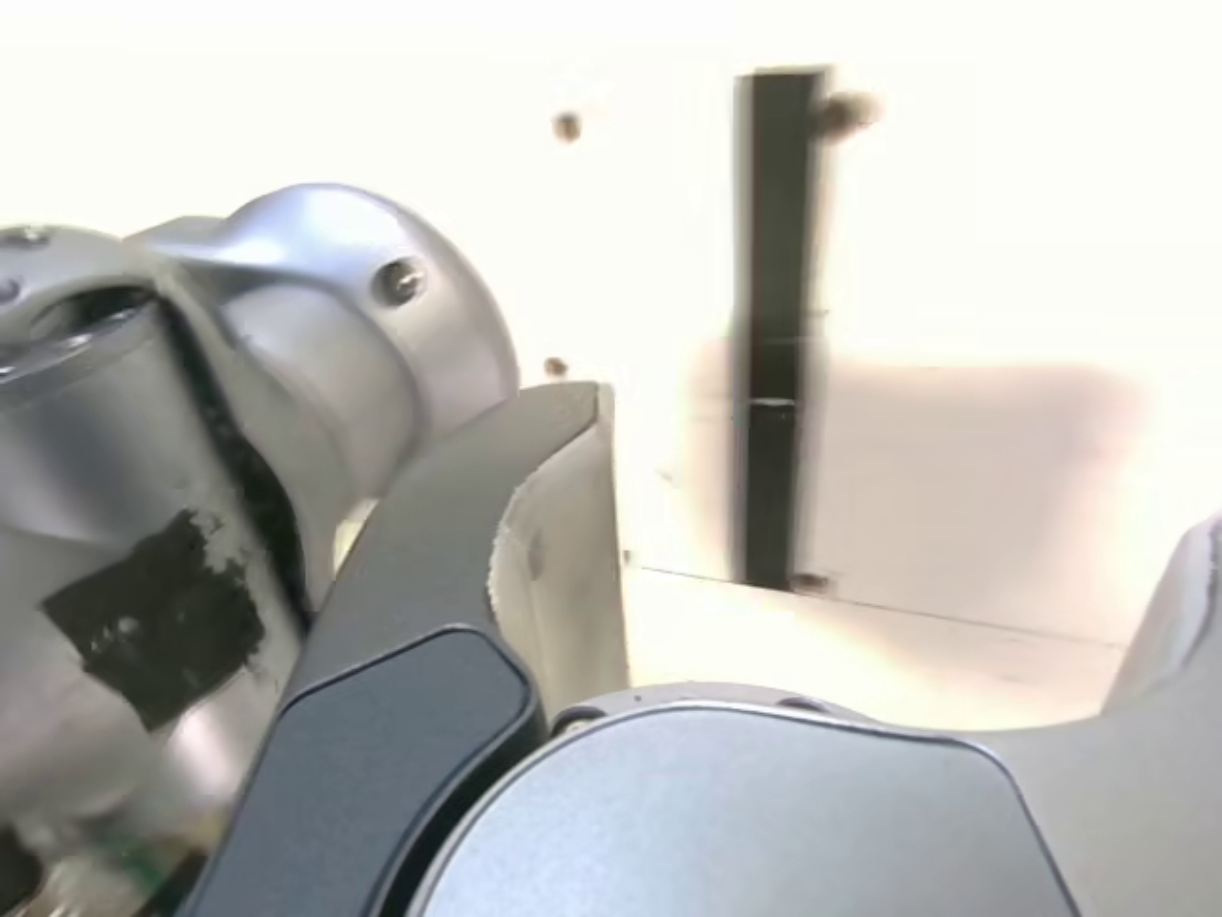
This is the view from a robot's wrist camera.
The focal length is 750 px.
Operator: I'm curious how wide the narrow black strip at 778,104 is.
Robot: About 17 mm across.
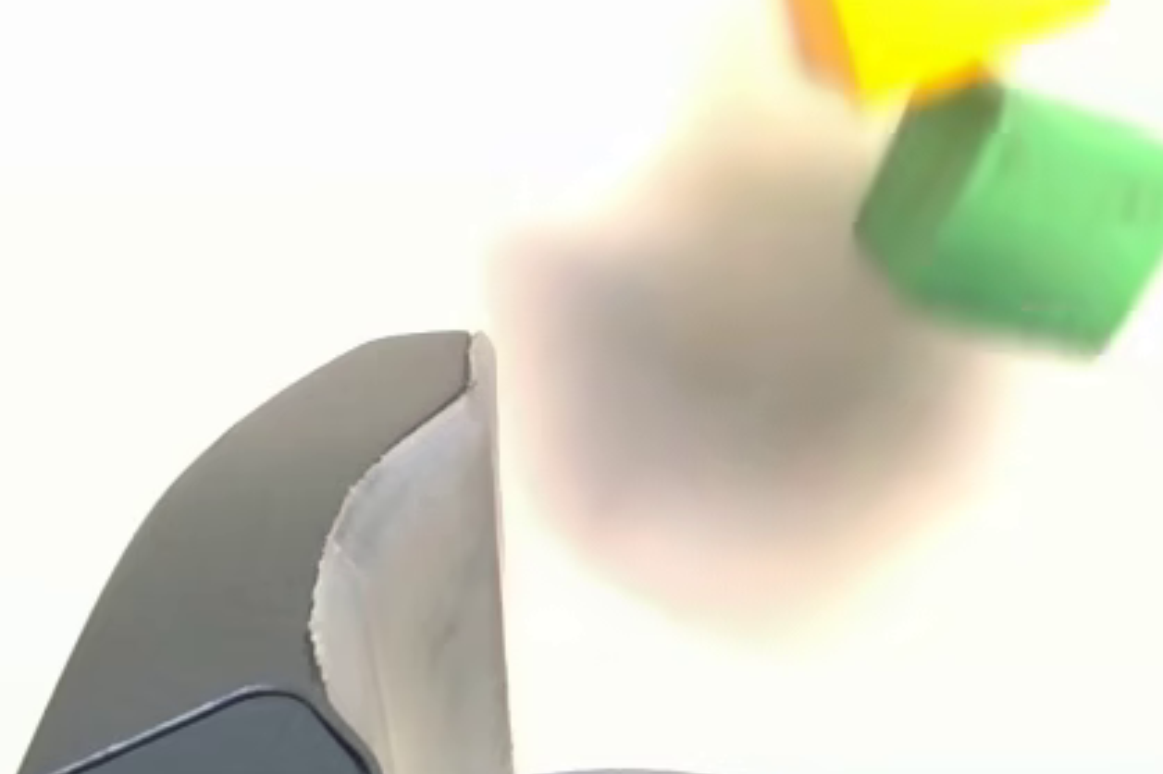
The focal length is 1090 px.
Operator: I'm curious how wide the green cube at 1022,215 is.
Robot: About 51 mm across.
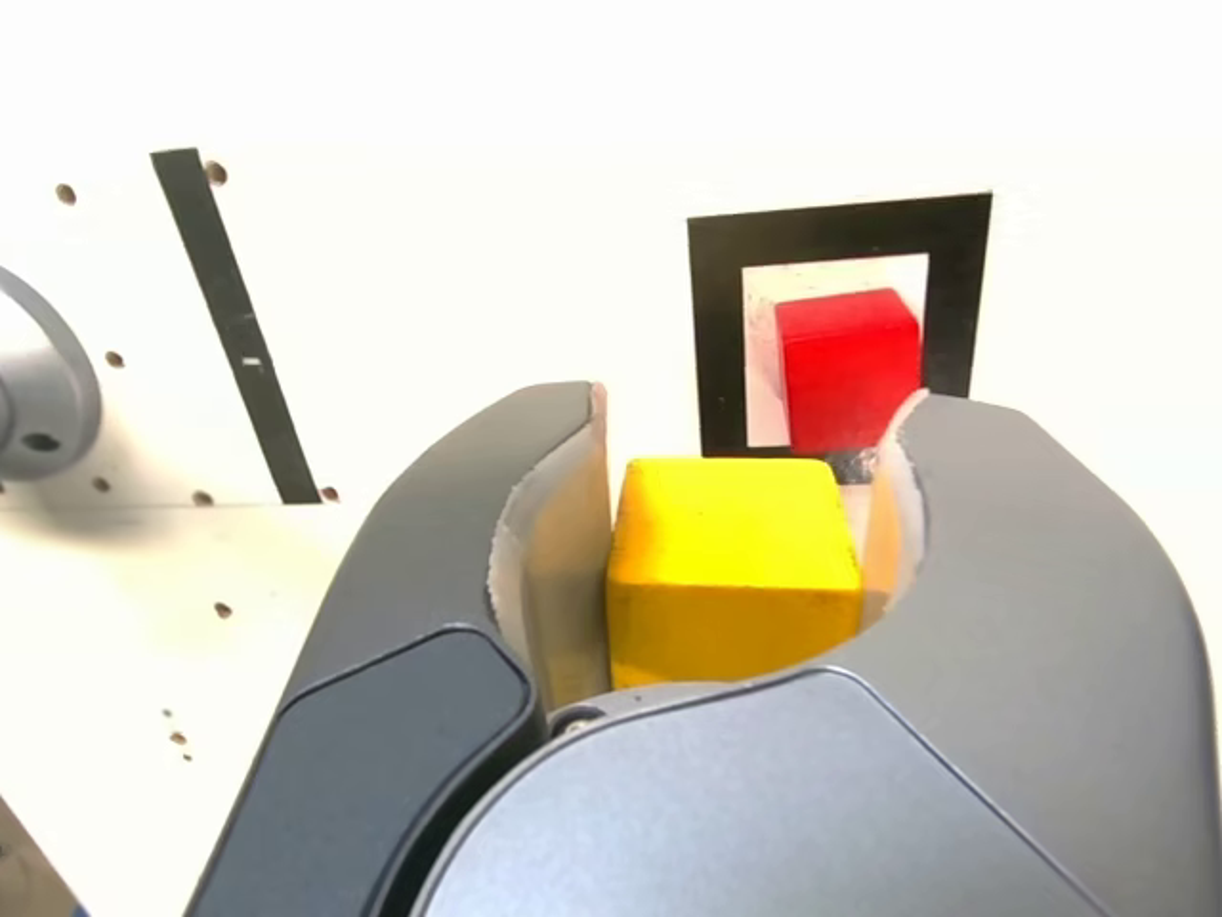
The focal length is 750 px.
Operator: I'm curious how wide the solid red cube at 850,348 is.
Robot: About 41 mm across.
